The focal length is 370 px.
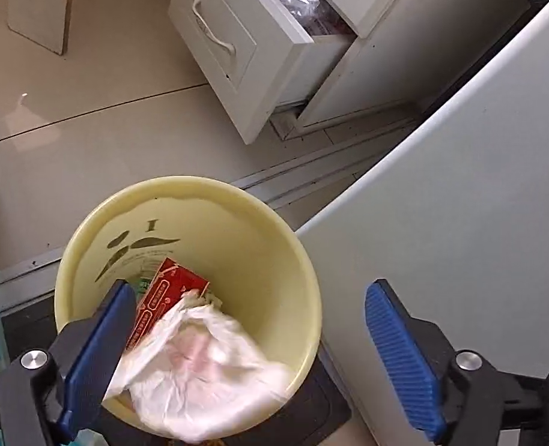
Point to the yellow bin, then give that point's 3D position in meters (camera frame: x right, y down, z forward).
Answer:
(107, 236), at (-0.147, 0.014, 0.306)

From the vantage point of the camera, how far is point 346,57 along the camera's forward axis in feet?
1.55

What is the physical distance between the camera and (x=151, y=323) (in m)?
0.40

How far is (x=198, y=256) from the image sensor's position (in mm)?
432

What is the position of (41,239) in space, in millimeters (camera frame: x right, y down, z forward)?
(-337, 31, 462)

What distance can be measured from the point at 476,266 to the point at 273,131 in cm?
51.4

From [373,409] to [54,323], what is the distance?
0.47 metres

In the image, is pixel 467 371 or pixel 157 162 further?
pixel 157 162

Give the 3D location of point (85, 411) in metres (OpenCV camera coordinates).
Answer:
(-0.042, 0.044, 0.069)

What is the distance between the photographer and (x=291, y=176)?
26.94 inches

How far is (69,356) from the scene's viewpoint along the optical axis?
7.4cm

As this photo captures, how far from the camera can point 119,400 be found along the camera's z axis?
0.23 meters

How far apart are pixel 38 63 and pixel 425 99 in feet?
2.94

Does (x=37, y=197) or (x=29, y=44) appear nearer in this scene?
(x=37, y=197)

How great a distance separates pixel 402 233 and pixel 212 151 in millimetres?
412

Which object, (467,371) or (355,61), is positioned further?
(355,61)

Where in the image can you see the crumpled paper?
(203, 368)

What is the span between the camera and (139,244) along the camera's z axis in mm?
389

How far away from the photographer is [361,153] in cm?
78.6
